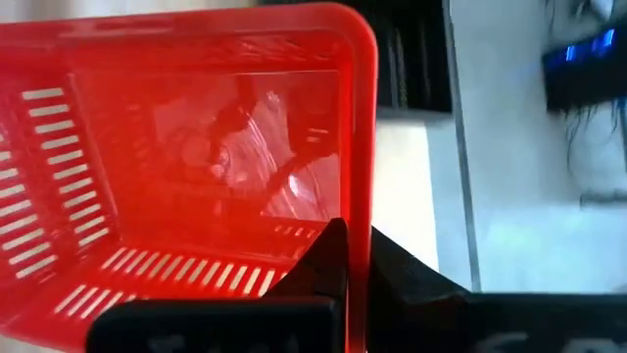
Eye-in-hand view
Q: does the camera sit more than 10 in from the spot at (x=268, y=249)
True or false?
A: False
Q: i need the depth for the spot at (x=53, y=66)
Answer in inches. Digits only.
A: 6.9
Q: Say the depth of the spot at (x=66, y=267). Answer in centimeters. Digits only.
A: 19.3
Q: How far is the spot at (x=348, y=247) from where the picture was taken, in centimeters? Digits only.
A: 8.1
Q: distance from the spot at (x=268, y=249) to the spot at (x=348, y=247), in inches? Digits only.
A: 5.0
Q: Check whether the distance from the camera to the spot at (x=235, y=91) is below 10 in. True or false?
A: True
